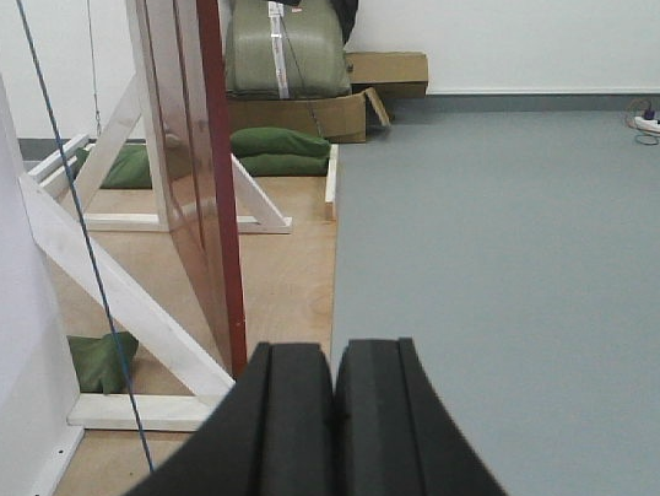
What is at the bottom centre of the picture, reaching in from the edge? It is the pair of dark fingers of the gripper.
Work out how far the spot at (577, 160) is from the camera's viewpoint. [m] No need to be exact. About 2.8 m from the camera.
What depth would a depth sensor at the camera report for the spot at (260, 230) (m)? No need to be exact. 2.2 m or so.
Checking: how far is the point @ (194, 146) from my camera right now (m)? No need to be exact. 1.3 m.
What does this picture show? A gripper's dark fingers point into a room with a grey floor, a white-braced wooden frame on the left, and green bags and cardboard at the back.
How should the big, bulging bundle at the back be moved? It looks bulky, so support it from underneath with both arms or get a second person to help.
